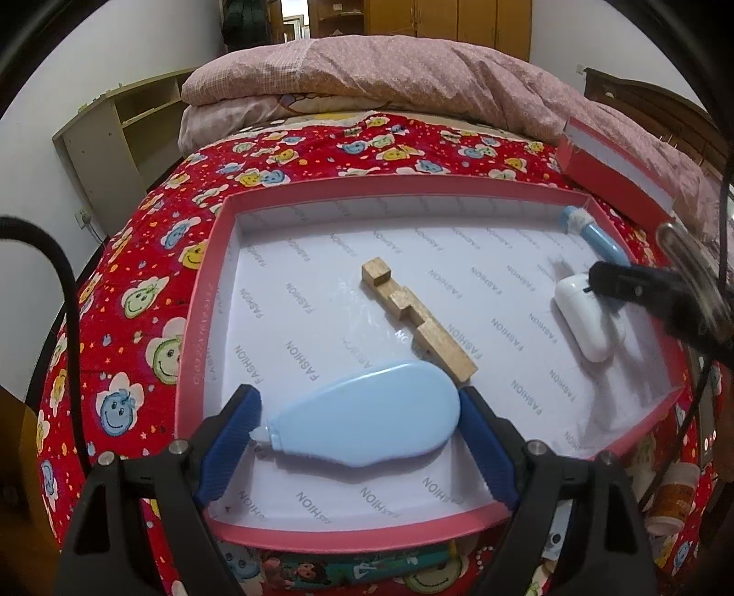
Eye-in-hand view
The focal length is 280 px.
Between the point at [368, 124] and the point at [287, 242], which is nearer the lens? -> The point at [287, 242]
what depth is the point at [379, 293] at -> 141 mm
Could you estimate how far the point at [154, 391] is from the camera? -> 116 mm
Estimate the distance that separates the point at [368, 124] and the point at [287, 242]. -> 299 mm
please estimate depth for the point at [290, 199] -> 157 mm
Give the depth of the point at [558, 209] relative to the camera. -> 171 mm
How far from the camera would you say the point at [325, 151] is? -> 276 mm
What's the spatial distance between the point at [154, 391] and the point at [558, 209]? -> 301 mm
